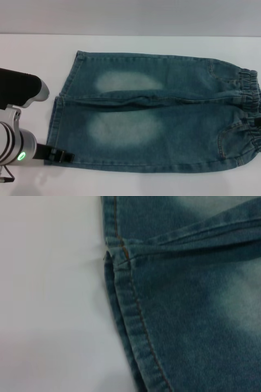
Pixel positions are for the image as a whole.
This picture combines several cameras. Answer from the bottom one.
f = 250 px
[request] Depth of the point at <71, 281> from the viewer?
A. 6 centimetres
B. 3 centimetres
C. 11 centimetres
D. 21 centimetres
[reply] D.
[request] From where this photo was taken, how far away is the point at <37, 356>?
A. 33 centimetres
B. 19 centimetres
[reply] B.
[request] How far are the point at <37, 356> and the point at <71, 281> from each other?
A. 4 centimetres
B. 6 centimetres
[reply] B.
